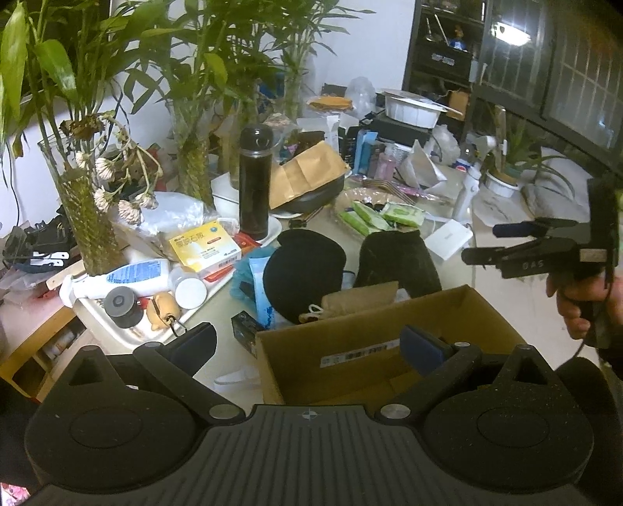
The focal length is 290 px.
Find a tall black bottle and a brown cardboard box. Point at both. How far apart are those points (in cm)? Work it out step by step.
Tall black bottle: pixel (256, 137), depth ~ 48.4 cm
Brown cardboard box: pixel (291, 354), depth ~ 26.2 cm
Difference across the image ~ 31.7 cm
Depth difference = 48.4 - 26.2 = 22.2 cm
Distance = sqrt(difference across the image**2 + depth difference**2) = sqrt(31.7**2 + 22.2**2) = 38.7 cm
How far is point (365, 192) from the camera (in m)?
0.80
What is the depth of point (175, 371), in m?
0.07
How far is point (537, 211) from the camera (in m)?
1.34
